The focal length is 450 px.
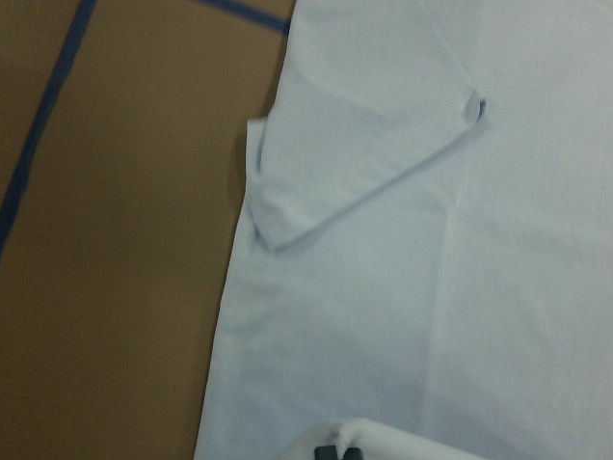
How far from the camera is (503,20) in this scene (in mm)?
347

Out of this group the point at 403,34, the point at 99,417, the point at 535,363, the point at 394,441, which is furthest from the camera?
the point at 403,34

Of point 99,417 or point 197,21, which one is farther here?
point 197,21

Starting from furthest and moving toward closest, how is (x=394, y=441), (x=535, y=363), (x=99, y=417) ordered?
(x=535, y=363), (x=99, y=417), (x=394, y=441)

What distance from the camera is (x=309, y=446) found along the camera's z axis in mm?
186

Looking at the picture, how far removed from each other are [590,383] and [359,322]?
16.3cm

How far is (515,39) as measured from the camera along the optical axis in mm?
345

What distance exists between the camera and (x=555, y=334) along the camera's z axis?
0.302m

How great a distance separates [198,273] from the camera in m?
0.280

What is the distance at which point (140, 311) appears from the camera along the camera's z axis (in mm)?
271

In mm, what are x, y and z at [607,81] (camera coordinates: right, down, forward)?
(235, -116, 349)

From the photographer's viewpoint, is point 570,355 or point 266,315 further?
point 570,355

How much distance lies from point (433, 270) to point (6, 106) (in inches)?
11.59

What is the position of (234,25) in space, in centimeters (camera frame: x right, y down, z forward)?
(-5.0, -14.3, 31.4)

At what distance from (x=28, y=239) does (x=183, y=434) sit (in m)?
0.149

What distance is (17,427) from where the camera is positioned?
0.250 metres

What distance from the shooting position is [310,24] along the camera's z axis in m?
0.322

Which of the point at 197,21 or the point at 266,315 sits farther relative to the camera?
the point at 197,21

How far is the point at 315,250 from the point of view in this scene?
291 millimetres

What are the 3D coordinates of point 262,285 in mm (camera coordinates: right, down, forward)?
(-28, 35, 281)

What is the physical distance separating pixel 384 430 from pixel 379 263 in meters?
0.122

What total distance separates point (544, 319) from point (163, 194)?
266 millimetres

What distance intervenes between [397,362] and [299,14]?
0.818ft
